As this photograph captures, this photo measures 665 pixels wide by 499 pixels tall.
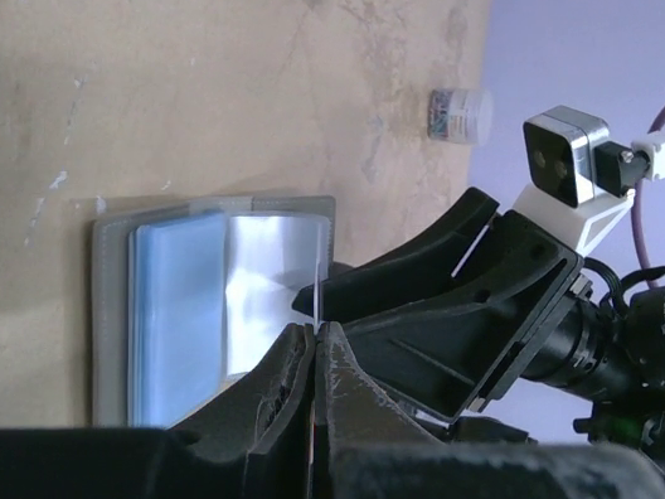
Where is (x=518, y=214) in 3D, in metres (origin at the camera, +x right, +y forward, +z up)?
(0.097, 0.281, 0.018)

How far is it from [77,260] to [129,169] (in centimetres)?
4.3

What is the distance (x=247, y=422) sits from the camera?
7.9cm

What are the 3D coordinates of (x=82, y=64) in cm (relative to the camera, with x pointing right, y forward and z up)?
(-9.2, 20.0, 6.8)

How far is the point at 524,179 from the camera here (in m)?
0.75

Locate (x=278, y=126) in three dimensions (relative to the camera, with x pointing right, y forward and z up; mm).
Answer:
(-32, 323, 73)

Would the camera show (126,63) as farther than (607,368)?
No

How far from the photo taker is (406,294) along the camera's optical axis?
0.960ft

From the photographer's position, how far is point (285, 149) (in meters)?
0.33

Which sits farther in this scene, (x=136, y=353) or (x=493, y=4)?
(x=493, y=4)

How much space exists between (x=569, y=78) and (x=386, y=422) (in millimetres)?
740

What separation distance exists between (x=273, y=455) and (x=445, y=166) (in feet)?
2.05

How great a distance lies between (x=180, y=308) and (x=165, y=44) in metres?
0.12

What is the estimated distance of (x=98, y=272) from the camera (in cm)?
22.4

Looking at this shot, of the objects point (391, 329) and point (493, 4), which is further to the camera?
point (493, 4)

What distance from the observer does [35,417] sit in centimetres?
20.9

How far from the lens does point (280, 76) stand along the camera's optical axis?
316 millimetres

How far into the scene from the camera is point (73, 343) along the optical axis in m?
0.22

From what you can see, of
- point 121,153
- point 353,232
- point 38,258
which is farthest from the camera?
point 353,232

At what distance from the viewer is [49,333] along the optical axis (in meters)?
0.21

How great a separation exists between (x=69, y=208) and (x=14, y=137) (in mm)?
33

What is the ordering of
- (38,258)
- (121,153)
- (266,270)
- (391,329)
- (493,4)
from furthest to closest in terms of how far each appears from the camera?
(493,4) > (266,270) > (391,329) > (121,153) > (38,258)

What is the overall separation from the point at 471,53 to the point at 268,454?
0.70m
